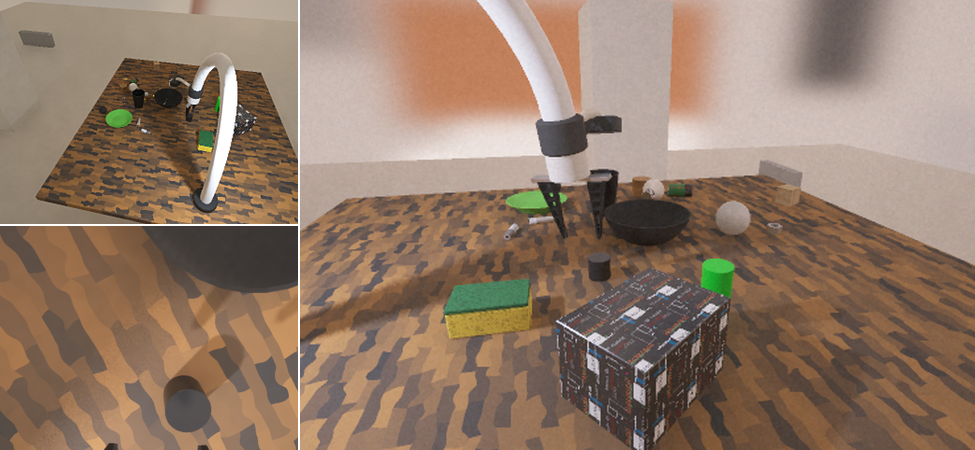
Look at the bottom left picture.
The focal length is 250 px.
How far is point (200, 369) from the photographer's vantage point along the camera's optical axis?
0.700ft

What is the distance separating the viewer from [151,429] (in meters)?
0.223

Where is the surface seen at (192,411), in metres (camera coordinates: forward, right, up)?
(0.184, 0.033, -0.055)

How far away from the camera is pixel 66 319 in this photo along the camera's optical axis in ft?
0.684

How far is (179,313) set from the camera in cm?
20.6

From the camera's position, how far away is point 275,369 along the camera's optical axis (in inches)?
8.35

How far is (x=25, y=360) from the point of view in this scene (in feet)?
0.704

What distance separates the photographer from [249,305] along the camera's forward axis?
8.02 inches

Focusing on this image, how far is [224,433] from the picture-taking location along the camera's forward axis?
223 mm

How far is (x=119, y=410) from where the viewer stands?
0.723ft
